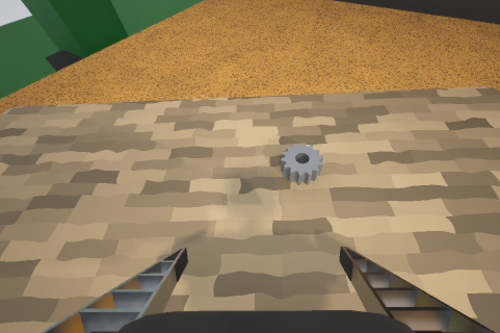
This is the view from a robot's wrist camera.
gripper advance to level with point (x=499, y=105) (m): 0.169
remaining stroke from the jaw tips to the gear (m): 0.084
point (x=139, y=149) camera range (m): 0.249
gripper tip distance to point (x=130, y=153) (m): 0.206
